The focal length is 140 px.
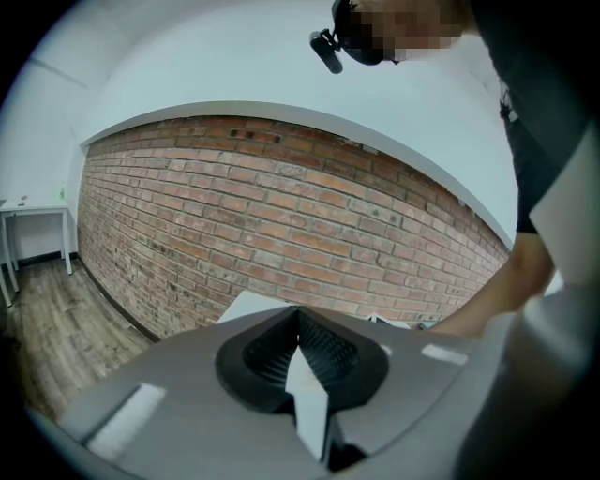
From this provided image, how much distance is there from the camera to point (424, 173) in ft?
1.557

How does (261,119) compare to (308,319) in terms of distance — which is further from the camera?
(261,119)

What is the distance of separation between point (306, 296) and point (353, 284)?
0.653 feet

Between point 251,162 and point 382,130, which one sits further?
point 251,162

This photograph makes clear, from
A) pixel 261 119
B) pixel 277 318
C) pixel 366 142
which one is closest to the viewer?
pixel 277 318

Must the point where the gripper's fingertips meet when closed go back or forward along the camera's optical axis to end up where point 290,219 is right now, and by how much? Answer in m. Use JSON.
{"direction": "forward", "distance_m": 0.399}

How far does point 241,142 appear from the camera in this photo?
0.475 meters

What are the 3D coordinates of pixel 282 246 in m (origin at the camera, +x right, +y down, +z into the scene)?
(-0.062, 0.029, 0.520)

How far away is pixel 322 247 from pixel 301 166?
12.29 inches

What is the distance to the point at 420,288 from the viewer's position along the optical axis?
53.7 centimetres

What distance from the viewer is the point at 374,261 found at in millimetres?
522

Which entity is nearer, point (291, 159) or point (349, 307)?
point (291, 159)

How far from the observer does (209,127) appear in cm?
46.4

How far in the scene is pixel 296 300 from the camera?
1.792 feet

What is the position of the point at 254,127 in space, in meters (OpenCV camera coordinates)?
(-0.179, -0.446, 0.466)

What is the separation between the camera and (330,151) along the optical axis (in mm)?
476

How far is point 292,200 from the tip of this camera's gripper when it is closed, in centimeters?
43.6

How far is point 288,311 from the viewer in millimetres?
96

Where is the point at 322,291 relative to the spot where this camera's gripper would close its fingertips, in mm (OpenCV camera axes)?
(86, 157, 430)

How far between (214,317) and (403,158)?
41.31 inches

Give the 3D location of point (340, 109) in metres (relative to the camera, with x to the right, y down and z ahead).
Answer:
(0.124, -0.388, 0.328)

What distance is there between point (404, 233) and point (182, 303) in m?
1.090

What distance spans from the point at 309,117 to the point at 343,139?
0.549 ft

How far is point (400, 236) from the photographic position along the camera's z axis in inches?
20.06

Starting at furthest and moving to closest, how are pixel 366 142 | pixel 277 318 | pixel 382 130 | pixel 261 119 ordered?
pixel 261 119 → pixel 366 142 → pixel 382 130 → pixel 277 318

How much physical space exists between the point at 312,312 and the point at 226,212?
53.1 centimetres

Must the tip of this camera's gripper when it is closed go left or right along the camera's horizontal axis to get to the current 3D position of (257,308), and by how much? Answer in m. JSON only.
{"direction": "left", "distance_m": 0.155}
